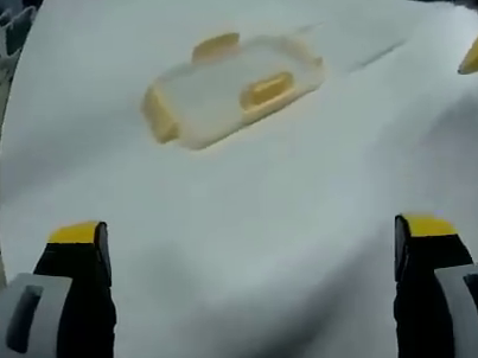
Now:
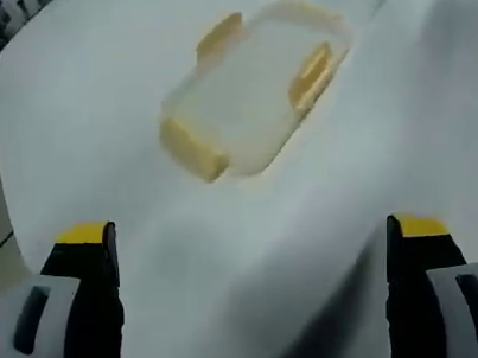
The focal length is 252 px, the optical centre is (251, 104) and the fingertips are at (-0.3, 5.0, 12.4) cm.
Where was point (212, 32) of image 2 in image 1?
[211, 40]
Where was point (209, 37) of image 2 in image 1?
[207, 43]
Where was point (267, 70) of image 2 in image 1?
[241, 82]
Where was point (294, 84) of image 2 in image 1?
[245, 93]
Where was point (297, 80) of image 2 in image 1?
[249, 91]
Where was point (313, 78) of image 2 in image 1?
[268, 96]
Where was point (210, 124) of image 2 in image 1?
[180, 105]
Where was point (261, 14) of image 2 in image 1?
[257, 40]
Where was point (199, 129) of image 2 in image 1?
[171, 106]
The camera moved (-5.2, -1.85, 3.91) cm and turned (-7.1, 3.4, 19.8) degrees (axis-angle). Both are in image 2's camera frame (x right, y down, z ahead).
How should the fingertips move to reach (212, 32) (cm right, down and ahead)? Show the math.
In image 1: (211, 40)
Lens distortion: small
Corrected for the turn = (211, 40) rotated by (7.1, -3.4, -19.8) degrees = (168, 26)
Shift in x = 168 - 212 = -44 px
Pixels from centre = 168 - 251 = -83 px
Depth = (focal length * move right - pixels from centre * move ahead) / shift = (252 * (-5.2) - (-83) * 3.91) / (-44) = (-1310.4 - (-324.53)) / (-44) = -985.87 / (-44) = 22.4 cm
Right of the camera ≈ -3.6 cm
Down from the camera ≈ -6.6 cm
From the fingertips = (right, down, depth) - fingertips = (-3.6, -6.6, 22.4) - (-0.3, 5.0, 12.4) = (-3.3, -11.6, 10.0) cm
If I closed now, would that point be between the fingertips? no
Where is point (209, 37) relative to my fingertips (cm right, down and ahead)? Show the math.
In image 1: (207, 43)
Lens distortion: small
Corrected for the turn = (207, 43) rotated by (7.1, -3.4, -19.8) degrees = (165, 31)
Shift in x = 165 - 209 = -44 px
Pixels from centre = 165 - 251 = -86 px
Depth = (focal length * move right - pixels from centre * move ahead) / shift = (252 * (-5.2) - (-86) * 3.91) / (-44) = (-1310.4 - (-336.26)) / (-44) = -974.14 / (-44) = 22.1 cm
Right of the camera ≈ -3.8 cm
Down from the camera ≈ -6.1 cm
From the fingertips = (right, down, depth) - fingertips = (-3.8, -6.1, 22.1) - (-0.3, 5.0, 12.4) = (-3.5, -11.1, 9.7) cm
If I closed now, would that point be between the fingertips? no
